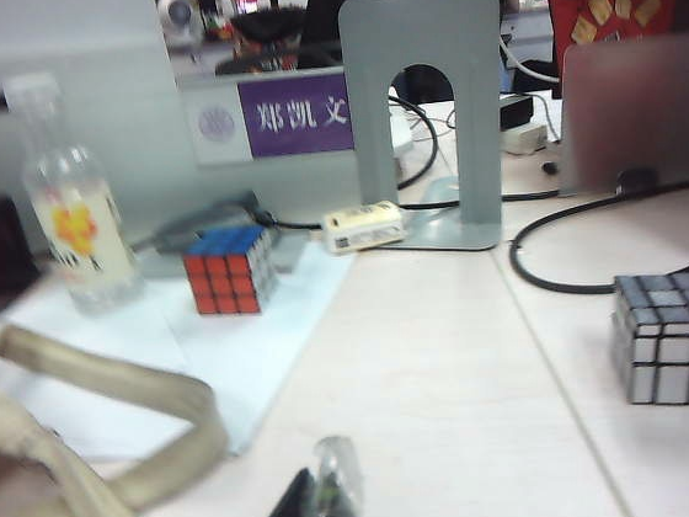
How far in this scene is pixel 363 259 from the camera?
0.555 metres

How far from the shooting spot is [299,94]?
0.577 meters

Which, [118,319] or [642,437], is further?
[118,319]

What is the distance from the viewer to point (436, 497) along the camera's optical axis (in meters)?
0.289

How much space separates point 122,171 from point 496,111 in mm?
409

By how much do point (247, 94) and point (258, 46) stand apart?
2337 mm

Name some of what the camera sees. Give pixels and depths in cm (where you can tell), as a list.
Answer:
- white sheet (214, 347): 44.8 cm
- grey bookend (422, 112): 85.4 cm
- black cable (581, 288)
- silver mirror cube (679, 337)

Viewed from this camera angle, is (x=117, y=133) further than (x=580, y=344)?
Yes

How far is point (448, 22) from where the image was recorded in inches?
19.83

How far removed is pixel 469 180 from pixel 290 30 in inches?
95.23

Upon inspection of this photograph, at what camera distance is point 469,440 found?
321mm

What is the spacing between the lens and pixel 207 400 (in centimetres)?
35.8

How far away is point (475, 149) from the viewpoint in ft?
1.806

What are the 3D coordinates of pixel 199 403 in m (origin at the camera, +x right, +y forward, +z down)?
(-0.093, 0.368, 0.094)

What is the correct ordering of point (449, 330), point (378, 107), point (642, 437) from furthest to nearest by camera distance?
point (378, 107)
point (449, 330)
point (642, 437)

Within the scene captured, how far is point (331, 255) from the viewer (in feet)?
1.869

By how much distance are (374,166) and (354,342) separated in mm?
237

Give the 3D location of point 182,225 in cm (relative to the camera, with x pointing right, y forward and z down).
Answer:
(-17.3, 60.9, -3.5)
